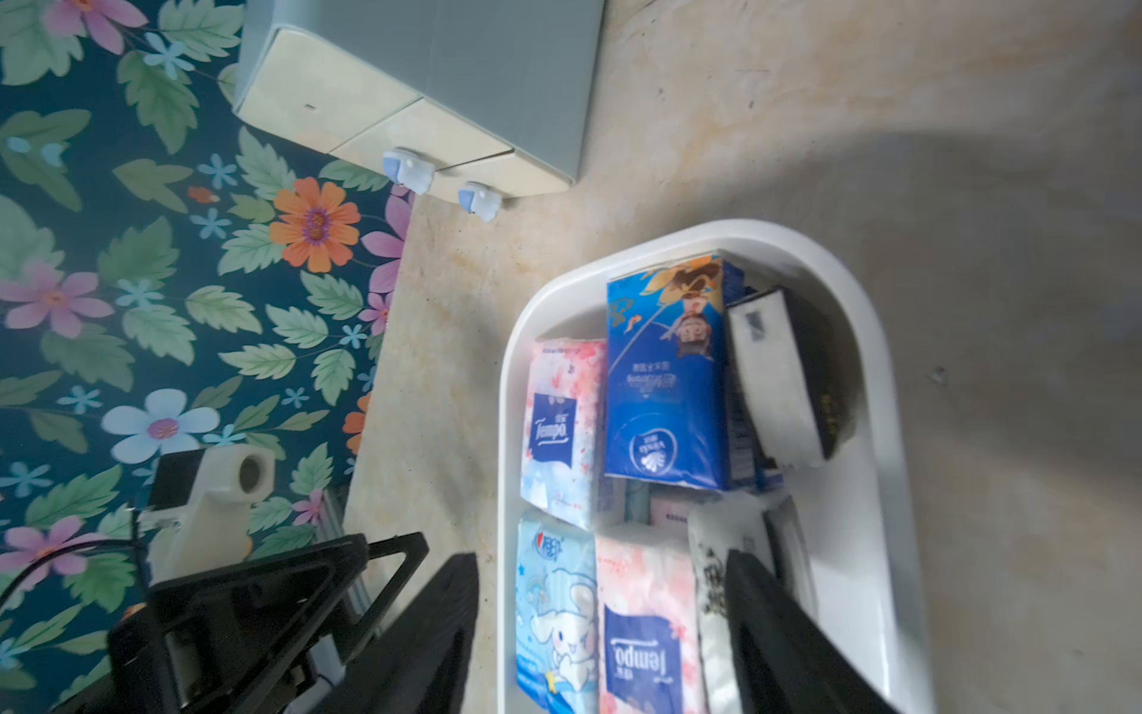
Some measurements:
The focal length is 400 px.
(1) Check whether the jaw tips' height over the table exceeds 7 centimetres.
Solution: yes
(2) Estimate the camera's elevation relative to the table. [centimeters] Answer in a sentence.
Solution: The lens's height over the table is 18.3 centimetres.
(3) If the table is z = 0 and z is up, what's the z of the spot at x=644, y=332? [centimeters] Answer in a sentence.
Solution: The spot at x=644, y=332 is 6.4 centimetres above the table.
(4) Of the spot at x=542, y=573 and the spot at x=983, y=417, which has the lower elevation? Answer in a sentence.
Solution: Of the spot at x=542, y=573 and the spot at x=983, y=417, the spot at x=983, y=417 is lower.
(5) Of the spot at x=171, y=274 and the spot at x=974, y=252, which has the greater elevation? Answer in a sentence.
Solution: The one that's higher is the spot at x=171, y=274.
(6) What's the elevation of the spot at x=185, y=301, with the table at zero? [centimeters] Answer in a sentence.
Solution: Relative to the table, the height of the spot at x=185, y=301 is 16.8 centimetres.
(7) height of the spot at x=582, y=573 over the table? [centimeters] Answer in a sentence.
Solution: The spot at x=582, y=573 is 6.4 centimetres above the table.
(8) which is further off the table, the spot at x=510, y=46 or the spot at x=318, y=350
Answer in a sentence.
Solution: Of the spot at x=510, y=46 and the spot at x=318, y=350, the spot at x=510, y=46 is higher.
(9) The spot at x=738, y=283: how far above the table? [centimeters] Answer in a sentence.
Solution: The spot at x=738, y=283 is 5.4 centimetres above the table.
